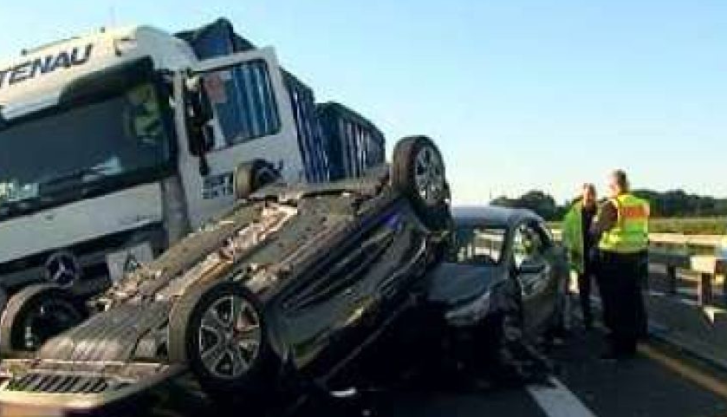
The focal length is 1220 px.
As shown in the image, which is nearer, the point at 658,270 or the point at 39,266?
the point at 39,266

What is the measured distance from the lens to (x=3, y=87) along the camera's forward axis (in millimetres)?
11509

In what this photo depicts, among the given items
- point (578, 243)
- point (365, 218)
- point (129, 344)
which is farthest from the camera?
point (578, 243)

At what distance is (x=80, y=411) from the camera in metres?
6.81

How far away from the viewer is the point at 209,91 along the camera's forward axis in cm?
1124

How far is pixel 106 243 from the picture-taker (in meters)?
11.0

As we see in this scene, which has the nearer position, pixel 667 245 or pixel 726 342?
pixel 726 342

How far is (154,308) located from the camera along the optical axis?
800cm

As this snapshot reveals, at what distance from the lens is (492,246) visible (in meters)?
11.3

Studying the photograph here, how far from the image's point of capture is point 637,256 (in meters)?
11.8

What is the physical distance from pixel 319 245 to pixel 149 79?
3.50m

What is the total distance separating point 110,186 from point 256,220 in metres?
2.03

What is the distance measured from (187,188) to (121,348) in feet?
12.9

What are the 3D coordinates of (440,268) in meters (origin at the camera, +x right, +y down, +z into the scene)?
(0.66, 0.51, 10.32)

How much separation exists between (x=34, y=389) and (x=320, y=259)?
2.09m

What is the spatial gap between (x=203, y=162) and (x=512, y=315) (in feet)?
10.5

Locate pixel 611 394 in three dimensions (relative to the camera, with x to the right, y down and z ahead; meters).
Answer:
(1.98, 1.49, 9.67)

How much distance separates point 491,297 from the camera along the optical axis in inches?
401

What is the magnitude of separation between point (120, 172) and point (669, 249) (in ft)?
56.1

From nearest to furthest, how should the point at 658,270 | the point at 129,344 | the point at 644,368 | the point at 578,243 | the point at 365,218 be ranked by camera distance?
the point at 129,344 < the point at 365,218 < the point at 644,368 < the point at 578,243 < the point at 658,270

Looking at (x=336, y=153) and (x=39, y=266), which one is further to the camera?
(x=336, y=153)

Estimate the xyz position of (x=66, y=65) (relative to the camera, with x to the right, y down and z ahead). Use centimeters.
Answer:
(-279, -134, 1144)

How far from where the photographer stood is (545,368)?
10526 millimetres
